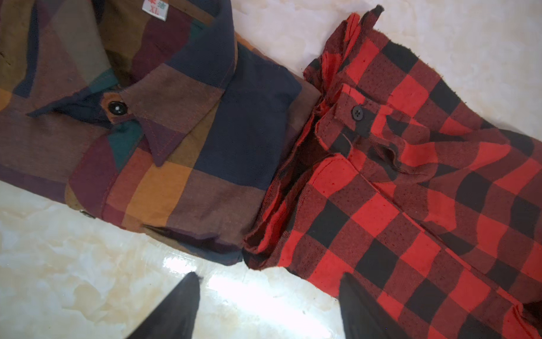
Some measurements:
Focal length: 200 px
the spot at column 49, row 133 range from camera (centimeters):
15
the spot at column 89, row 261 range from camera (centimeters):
19
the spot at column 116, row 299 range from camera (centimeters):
19
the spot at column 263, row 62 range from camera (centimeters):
18
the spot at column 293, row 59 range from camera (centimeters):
22
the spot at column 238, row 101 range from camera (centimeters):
18
